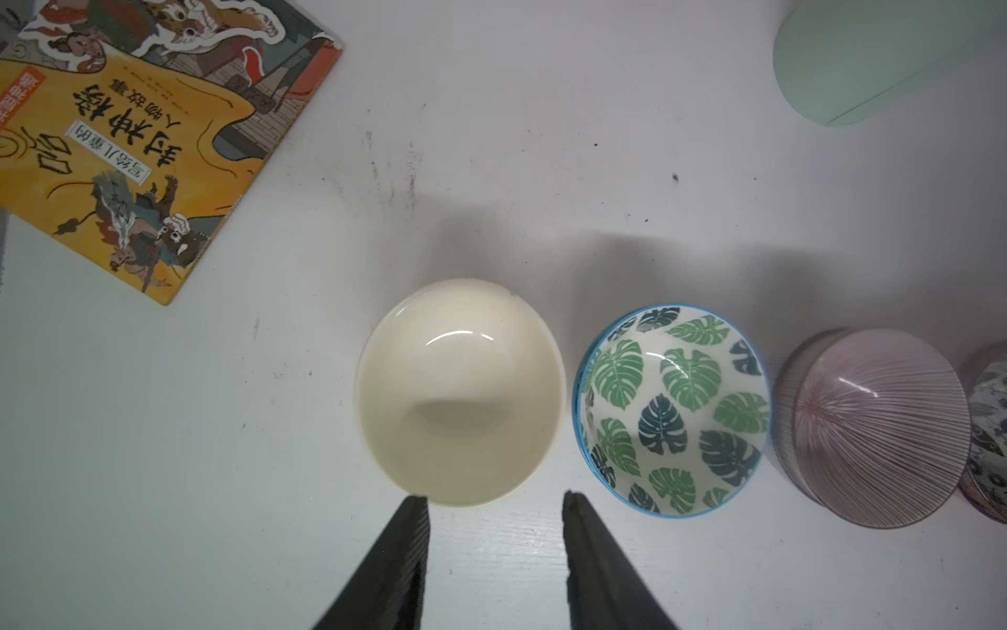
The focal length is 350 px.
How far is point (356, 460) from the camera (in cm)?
26.9
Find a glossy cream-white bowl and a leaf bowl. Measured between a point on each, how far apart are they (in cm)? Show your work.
Glossy cream-white bowl: pixel (459, 370), depth ≈ 24.0 cm
Leaf bowl: pixel (673, 412), depth ≈ 25.8 cm
Difference in the image plane ≈ 15.7 cm
Depth difference = 25.8 - 24.0 = 1.8 cm
Distance = sqrt(difference in the image plane^2 + depth difference^2) = sqrt(15.7^2 + 1.8^2) = 15.8 cm
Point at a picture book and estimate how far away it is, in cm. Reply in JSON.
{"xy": [155, 97], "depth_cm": 25.9}
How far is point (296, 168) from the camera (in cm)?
27.5
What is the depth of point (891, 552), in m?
0.287
